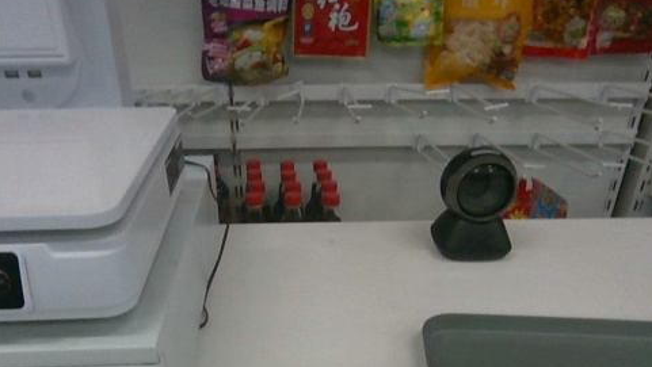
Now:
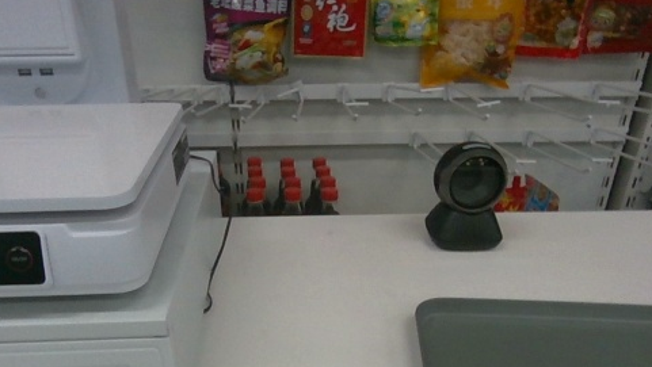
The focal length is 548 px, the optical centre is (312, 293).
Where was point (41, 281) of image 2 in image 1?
[20, 305]
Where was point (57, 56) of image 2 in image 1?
[45, 57]
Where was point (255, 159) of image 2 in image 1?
[254, 161]
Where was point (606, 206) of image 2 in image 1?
[613, 210]
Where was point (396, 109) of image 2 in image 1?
[399, 110]
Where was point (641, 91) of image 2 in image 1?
[651, 92]
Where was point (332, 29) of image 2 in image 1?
[334, 28]
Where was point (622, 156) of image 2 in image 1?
[630, 159]
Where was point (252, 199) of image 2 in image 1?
[251, 204]
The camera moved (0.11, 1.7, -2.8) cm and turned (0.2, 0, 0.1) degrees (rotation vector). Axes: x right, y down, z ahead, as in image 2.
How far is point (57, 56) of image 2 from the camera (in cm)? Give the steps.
In image 1: (45, 57)
Lens distortion: small
With the camera's turn undone = (45, 57) rotated by (-0.2, 0, -0.1) degrees = (45, 60)
Disparity in x = 45 - 57 = -12 px
Pixels from centre = 45 - 312 = -267 px
Depth = (focal length * move right - pixels from centre * move ahead) / disparity = (548 * 0.11 - (-267) * (-2.8)) / (-12) = (60.28 - 747.6) / (-12) = -687.32 / (-12) = 57.3 cm
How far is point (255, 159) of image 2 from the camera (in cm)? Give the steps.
In image 1: (254, 161)
Lens distortion: small
With the camera's turn undone = (254, 161) rotated by (-0.2, 0, -0.1) degrees = (254, 163)
Disparity in y = 163 - 159 = 4 px, too small to triangulate
Depth: about 117.2 cm
